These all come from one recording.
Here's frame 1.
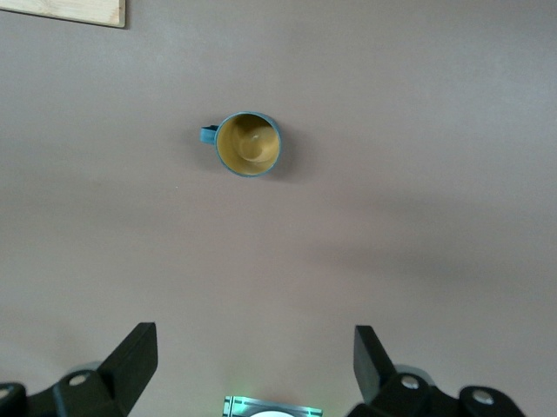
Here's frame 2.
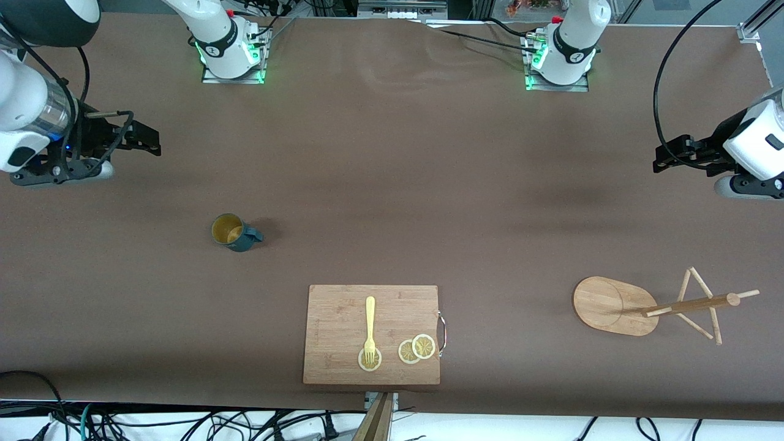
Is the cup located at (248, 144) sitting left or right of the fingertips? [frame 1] Left for the cup located at (248, 144).
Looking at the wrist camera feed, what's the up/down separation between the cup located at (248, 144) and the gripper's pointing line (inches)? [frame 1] Approximately 4.6 inches up.
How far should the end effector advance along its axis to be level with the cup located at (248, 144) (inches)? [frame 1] I'd say 14.3 inches.
